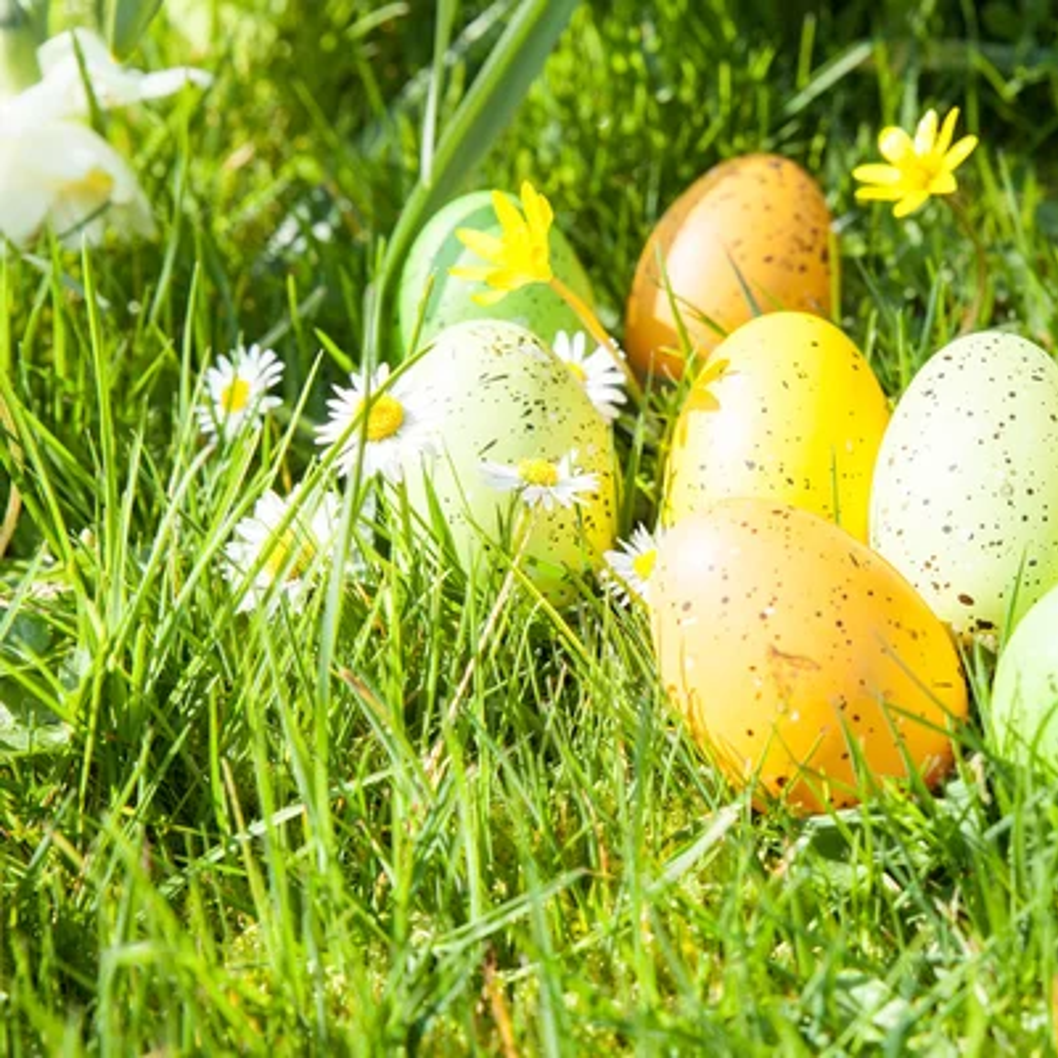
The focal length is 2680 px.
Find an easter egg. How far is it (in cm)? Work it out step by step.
Location: (800, 657)
Edges: (667, 535), (935, 778)
Size in the image = √((935 − 667)² + (778 − 535)²) = 362 px
True size ≈ 6.1 cm
Depth = focal length × true size / size in the image = 2680 × 6.1 / 362 = 45.2 cm
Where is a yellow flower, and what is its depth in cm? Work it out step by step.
Location: (511, 247)
Edges: (477, 302), (540, 194)
Size in the image = √((540 − 477)² + (302 − 194)²) = 125 px
True size ≈ 2.4 cm
Depth = focal length × true size / size in the image = 2680 × 2.4 / 125 = 51.5 cm
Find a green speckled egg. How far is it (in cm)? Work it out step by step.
Location: (993, 482)
Edges: (985, 630), (1001, 334)
Size in the image = √((1001 − 985)² + (630 − 334)²) = 296 px
True size ≈ 5.3 cm
Depth = focal length × true size / size in the image = 2680 × 5.3 / 296 = 48.0 cm
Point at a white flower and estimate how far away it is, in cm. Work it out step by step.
Location: (96, 78)
Edges: (25, 91), (210, 80)
Size in the image = √((210 − 25)² + (91 − 80)²) = 185 px
True size ≈ 4.0 cm
Depth = focal length × true size / size in the image = 2680 × 4.0 / 185 = 57.9 cm
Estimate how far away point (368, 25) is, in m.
0.702
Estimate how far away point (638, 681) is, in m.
0.491
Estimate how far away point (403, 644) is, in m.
0.493
